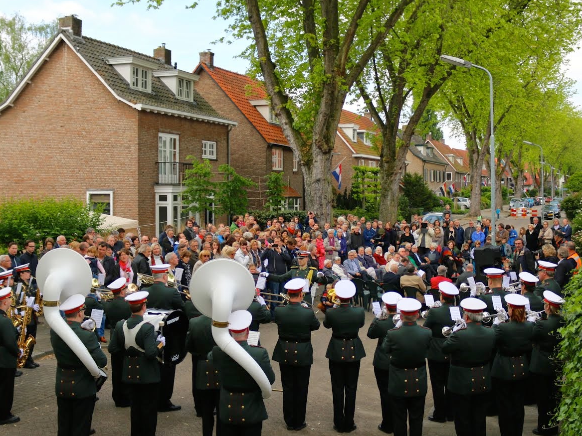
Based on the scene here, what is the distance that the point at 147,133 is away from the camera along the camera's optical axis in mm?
28296

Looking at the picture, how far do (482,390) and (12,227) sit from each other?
49.7 feet

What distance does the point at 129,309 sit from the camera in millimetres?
8693

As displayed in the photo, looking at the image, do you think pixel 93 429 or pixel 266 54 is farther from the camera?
pixel 266 54

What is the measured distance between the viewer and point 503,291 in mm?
9716

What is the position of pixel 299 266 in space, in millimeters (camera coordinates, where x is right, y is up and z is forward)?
(194, -1062, 14152)

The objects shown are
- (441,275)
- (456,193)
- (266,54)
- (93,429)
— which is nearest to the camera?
(93,429)

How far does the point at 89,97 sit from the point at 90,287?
22481 millimetres

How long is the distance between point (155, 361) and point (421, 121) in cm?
3683

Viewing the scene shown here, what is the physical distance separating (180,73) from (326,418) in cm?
2528

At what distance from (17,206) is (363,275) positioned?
10711 mm

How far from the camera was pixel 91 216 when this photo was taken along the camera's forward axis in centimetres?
2093

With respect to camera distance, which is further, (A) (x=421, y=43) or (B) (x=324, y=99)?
(A) (x=421, y=43)

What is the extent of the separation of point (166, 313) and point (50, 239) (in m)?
6.34

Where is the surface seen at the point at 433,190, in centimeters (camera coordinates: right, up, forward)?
(1730, 338, 7954)

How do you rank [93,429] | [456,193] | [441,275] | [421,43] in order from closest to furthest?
[93,429], [441,275], [421,43], [456,193]

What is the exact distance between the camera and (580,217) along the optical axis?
80.4 ft

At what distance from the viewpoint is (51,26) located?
155ft

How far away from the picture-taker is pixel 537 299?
30.9ft

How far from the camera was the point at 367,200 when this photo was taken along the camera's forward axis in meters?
45.4

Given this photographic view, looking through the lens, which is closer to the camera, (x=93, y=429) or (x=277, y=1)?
(x=93, y=429)

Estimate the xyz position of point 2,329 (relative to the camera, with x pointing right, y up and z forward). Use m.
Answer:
(-3.66, -1.42, 8.23)

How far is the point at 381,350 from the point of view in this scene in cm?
844
